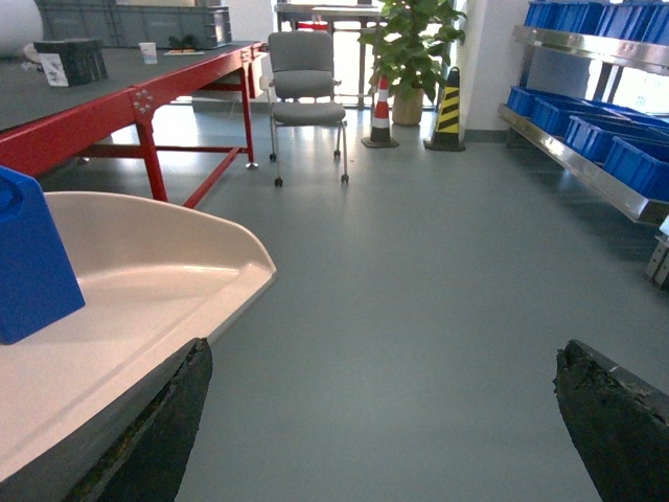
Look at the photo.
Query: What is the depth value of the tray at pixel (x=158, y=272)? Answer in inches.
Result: About 11.4 in.
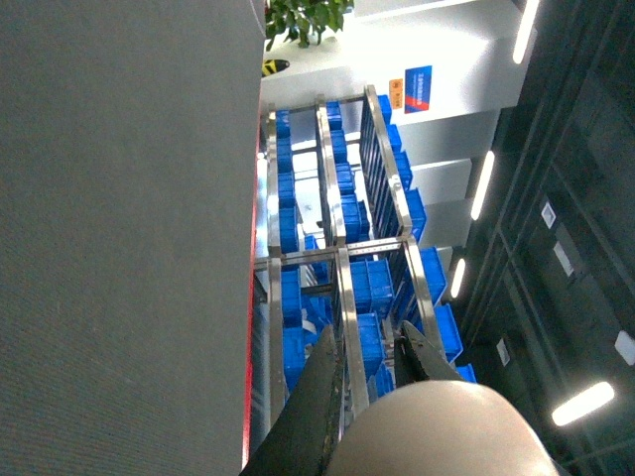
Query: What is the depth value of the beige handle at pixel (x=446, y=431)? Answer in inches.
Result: About 2.8 in.
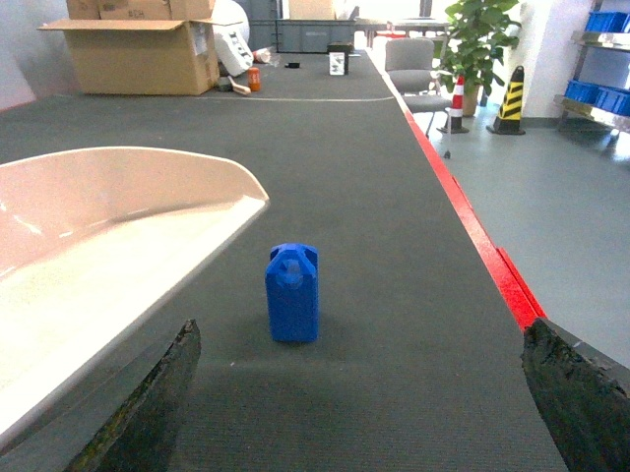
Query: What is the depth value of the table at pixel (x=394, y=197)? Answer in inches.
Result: About 27.6 in.
